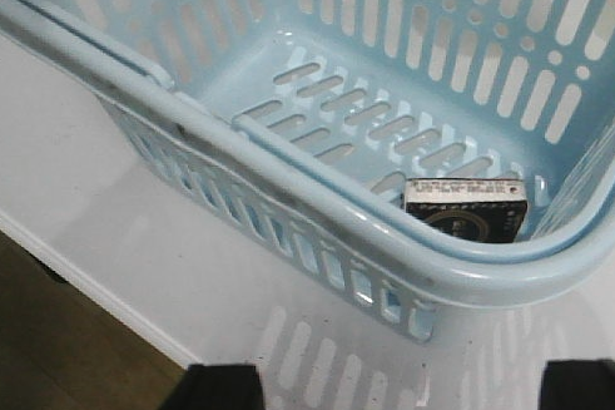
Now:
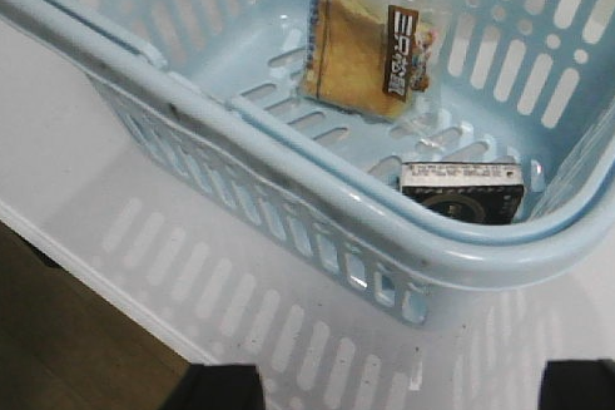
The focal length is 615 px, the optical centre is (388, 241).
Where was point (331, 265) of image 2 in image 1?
[337, 281]
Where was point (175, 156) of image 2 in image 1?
[183, 173]
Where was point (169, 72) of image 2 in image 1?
[177, 92]
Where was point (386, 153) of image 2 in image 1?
[390, 169]
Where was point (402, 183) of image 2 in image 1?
[406, 200]
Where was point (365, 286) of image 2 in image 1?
[371, 302]
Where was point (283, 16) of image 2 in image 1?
[288, 34]
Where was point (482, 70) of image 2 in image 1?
[485, 87]
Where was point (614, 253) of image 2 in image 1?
out of view
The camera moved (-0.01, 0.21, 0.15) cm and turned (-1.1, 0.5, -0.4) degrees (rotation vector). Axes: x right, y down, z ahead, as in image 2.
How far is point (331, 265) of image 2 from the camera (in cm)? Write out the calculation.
Same point in image 1: (337, 281)
Lens distortion: small
Without the rotation = (337, 281) rotated by (1.1, -0.5, 0.4) degrees = (331, 269)
Parallax in y = 269 - 265 = 4 px, too small to triangulate
Estimated depth: about 36.7 cm
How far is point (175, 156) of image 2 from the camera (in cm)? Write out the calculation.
Same point in image 1: (183, 173)
Lens distortion: small
Without the rotation = (183, 173) rotated by (1.1, -0.5, 0.4) degrees = (177, 159)
Parallax in y = 159 - 156 = 3 px, too small to triangulate
Estimated depth: about 37.0 cm
